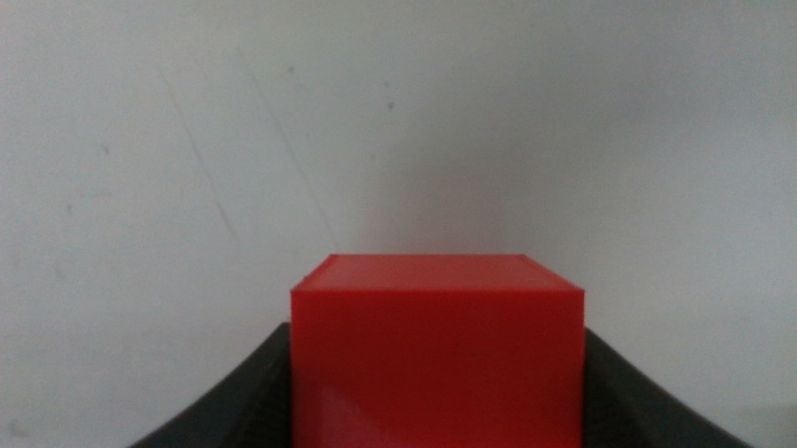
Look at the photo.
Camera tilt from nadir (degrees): 2°
